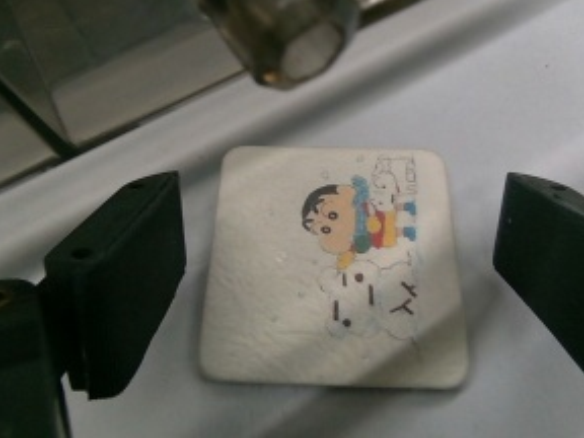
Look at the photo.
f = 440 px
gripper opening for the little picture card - 2.3 inches
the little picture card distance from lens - 4.0 inches
